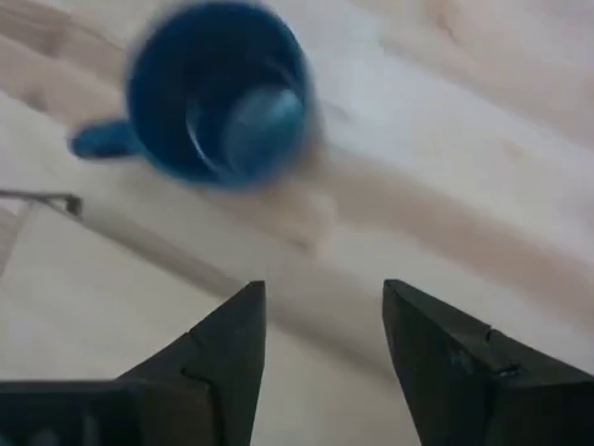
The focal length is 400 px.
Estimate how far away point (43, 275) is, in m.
0.288
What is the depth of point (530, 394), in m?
0.051
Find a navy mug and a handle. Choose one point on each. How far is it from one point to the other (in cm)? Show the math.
Navy mug: pixel (217, 88), depth ≈ 29.4 cm
Handle: pixel (104, 140), depth ≈ 24.4 cm
Gap in the image plane ≈ 7.7 cm
Depth gap = 29.4 − 24.4 = 5.0 cm
Distance = √(gap in the image plane² + depth gap²) = √(7.7² + 5.0²) = 9.2 cm
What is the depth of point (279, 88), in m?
0.295
